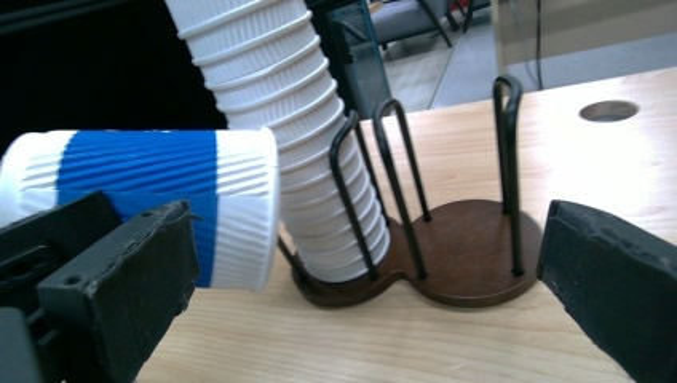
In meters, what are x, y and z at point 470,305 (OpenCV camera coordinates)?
(0.090, 0.078, 0.235)

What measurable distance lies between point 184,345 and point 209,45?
0.247 metres

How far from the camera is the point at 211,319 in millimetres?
313

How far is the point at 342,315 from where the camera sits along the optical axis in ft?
0.880

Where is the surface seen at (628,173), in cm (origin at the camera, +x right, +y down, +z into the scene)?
(24.2, -1.5, 28.7)

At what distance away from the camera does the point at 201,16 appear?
17.9 cm

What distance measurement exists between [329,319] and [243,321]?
8.2cm

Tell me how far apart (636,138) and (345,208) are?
0.290m

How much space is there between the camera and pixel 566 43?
1.306 m

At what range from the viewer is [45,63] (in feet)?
2.947

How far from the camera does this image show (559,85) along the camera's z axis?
184.8cm

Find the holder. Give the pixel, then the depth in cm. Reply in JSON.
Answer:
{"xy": [446, 256], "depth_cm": 26.6}

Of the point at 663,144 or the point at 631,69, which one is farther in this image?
the point at 631,69

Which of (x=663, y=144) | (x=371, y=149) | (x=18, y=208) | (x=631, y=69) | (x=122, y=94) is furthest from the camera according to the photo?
(x=631, y=69)

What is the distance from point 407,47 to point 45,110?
3279mm

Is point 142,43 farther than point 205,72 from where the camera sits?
Yes

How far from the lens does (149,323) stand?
7.1 cm

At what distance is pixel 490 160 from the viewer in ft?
1.202
